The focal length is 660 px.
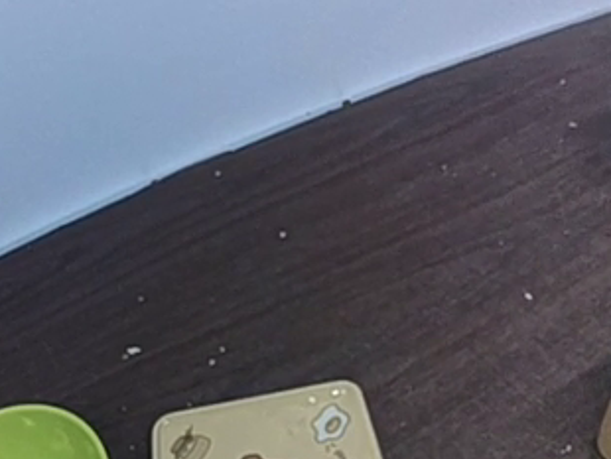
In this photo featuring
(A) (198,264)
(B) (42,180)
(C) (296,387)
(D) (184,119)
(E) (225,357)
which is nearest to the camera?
(C) (296,387)

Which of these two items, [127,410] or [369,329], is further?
[369,329]

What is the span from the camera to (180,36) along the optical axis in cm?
53.8

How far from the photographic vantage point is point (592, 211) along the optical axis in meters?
0.459

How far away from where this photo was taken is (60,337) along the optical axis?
42.6 cm

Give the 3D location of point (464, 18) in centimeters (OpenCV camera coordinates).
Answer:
(17.2, -23.0, 68.4)

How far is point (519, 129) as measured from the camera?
56.0 centimetres

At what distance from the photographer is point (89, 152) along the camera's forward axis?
0.543 meters

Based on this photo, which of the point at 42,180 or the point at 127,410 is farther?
the point at 42,180

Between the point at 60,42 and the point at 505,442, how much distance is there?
426 mm

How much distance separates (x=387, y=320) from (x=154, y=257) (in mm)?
185

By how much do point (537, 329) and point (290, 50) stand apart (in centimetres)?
34.8

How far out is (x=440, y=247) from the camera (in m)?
0.448

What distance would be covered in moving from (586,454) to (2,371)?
36.4 cm

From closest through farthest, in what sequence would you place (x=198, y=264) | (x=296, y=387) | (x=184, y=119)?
1. (x=296, y=387)
2. (x=198, y=264)
3. (x=184, y=119)

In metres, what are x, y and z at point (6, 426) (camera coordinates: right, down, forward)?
(-0.156, 0.101, 0.311)

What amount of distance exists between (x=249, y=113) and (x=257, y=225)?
15.4cm

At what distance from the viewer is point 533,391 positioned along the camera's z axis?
345 millimetres

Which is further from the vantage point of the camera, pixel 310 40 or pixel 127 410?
pixel 310 40

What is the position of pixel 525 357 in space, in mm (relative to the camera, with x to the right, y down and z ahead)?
(127, 72, 364)

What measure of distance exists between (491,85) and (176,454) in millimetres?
474

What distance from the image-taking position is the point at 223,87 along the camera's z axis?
58.1cm

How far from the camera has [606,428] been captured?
0.295 meters
